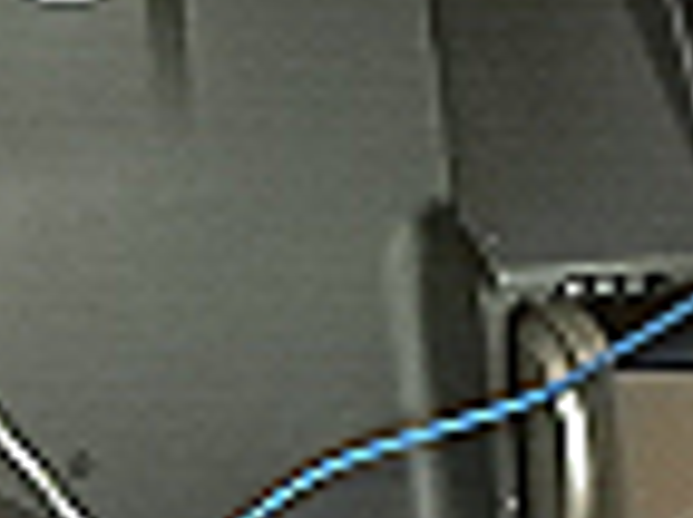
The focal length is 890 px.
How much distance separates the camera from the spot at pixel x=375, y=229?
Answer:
Depth: 43.1 centimetres.
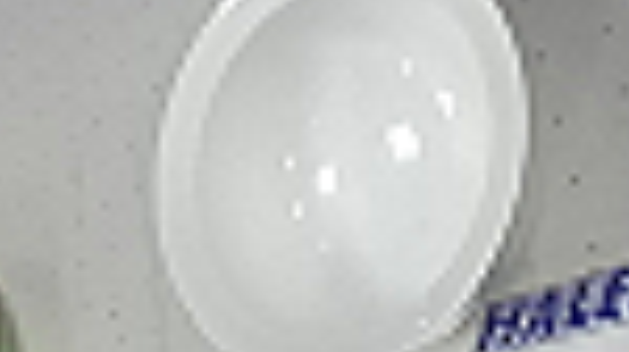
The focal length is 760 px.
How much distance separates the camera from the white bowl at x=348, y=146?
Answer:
Depth: 31.7 centimetres.
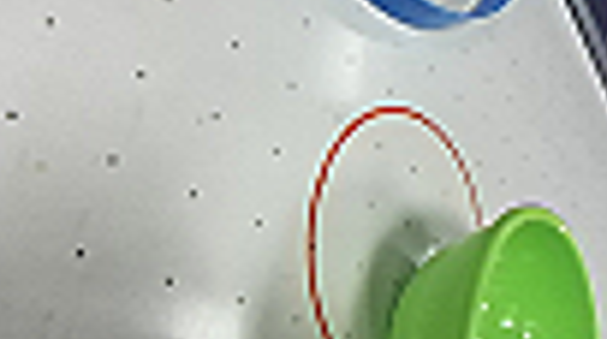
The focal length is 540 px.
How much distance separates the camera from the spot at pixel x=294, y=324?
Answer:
Depth: 18.0 centimetres.
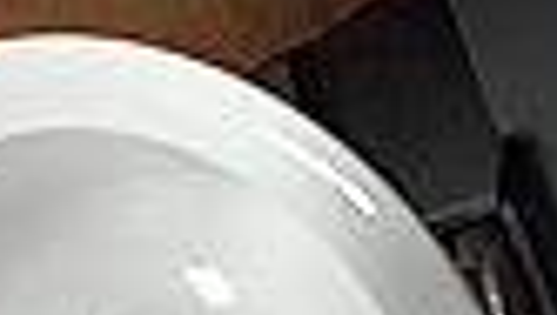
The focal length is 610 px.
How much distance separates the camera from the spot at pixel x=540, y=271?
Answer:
Depth: 41.2 centimetres.
